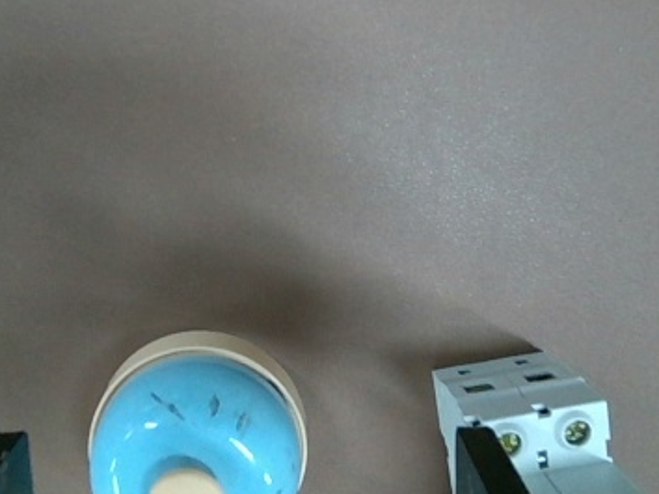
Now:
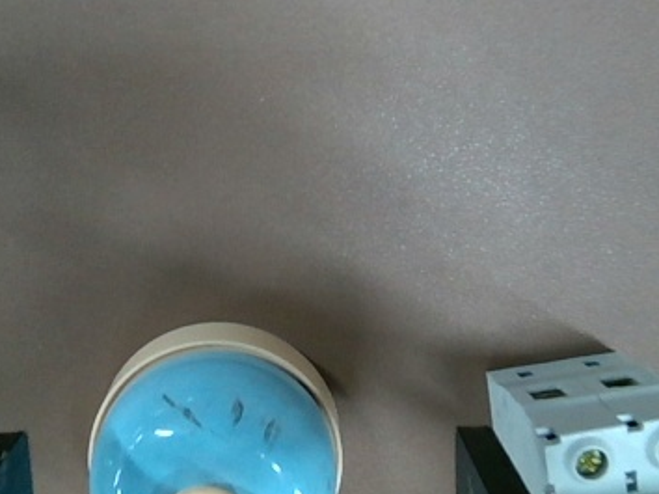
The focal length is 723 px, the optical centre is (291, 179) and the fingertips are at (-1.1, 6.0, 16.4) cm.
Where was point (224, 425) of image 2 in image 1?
[203, 418]
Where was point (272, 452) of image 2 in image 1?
[244, 439]
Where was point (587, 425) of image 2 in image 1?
[506, 413]
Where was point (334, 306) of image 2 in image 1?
[300, 313]
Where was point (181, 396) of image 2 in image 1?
[167, 394]
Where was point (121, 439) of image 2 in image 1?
[116, 432]
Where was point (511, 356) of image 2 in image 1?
[452, 357]
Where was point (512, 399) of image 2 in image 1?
[449, 393]
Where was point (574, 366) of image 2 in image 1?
[505, 364]
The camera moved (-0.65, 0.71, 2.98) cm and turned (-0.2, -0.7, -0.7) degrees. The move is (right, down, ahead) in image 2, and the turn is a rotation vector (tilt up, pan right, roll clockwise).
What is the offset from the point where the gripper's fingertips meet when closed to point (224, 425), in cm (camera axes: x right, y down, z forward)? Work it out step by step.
Same point in image 1: (203, 418)
Lens distortion: small
With the camera's turn undone = (203, 418) rotated by (0.2, 0.7, 0.7) degrees = (209, 414)
Parallax in x = 209 - 224 = -15 px
Pixels from centre = 209 - 291 = -82 px
Depth = (focal length * move right - pixels from centre * move ahead) / parallax = (723 * (-0.65) - (-82) * 2.98) / (-15) = (-469.95 - (-244.36)) / (-15) = -225.59 / (-15) = 15.0 cm
Right of the camera = (x - centre x) * depth / focal length = (224 - 291) * 15.0 / 723 = -1.4 cm
Down from the camera = (y - centre y) * depth / focal length = (425 - 179) * 15.0 / 723 = 5.1 cm
From the fingertips = (right, down, depth) - fingertips = (-1.4, 5.1, 15.0) - (-1.1, 6.0, 16.4) = (-0.3, -0.9, -1.4) cm
Would closing now pinch that exact spot? yes
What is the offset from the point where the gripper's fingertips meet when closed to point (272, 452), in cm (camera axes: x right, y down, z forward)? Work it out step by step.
Same point in image 1: (244, 439)
Lens distortion: small
With the camera's turn undone = (244, 439) rotated by (0.2, 0.7, 0.7) degrees = (250, 435)
Parallax in x = 250 - 272 = -22 px
Pixels from centre = 250 - 291 = -41 px
Depth = (focal length * move right - pixels from centre * move ahead) / parallax = (723 * (-0.65) - (-41) * 2.98) / (-22) = (-469.95 - (-122.18)) / (-22) = -347.77 / (-22) = 15.8 cm
Right of the camera = (x - centre x) * depth / focal length = (272 - 291) * 15.8 / 723 = -0.4 cm
Down from the camera = (y - centre y) * depth / focal length = (452 - 179) * 15.8 / 723 = 6.0 cm
From the fingertips = (right, down, depth) - fingertips = (-0.4, 6.0, 15.8) - (-1.1, 6.0, 16.4) = (0.7, 0.0, -0.6) cm
Would closing now pinch that exact spot? yes
